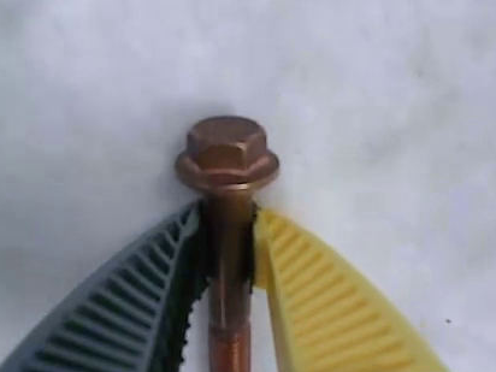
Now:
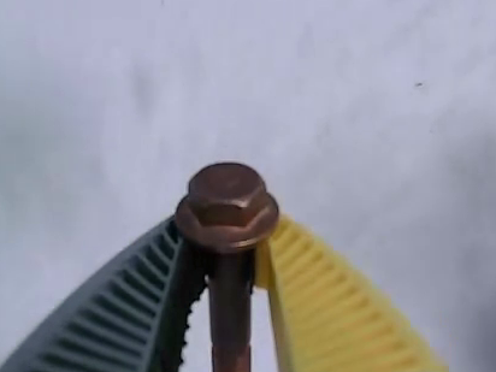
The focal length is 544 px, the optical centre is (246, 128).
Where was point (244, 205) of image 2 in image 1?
moved
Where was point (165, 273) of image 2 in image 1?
on the gripper
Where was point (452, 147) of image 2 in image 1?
out of view
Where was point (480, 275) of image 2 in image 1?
out of view
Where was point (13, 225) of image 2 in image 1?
out of view
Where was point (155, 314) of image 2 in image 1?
on the gripper
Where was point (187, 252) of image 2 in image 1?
on the gripper
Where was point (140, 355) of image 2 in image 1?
on the gripper
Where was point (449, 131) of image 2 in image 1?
out of view
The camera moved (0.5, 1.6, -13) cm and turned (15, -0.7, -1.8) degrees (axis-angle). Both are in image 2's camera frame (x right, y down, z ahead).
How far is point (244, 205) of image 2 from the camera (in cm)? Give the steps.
Same point in image 1: it moved, so can't triangulate
Depth by eye ≈ 10.5 cm
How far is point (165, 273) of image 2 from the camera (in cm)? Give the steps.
Same point in image 1: it moves with the camera, so can't triangulate
Depth by eye ≈ 10.3 cm
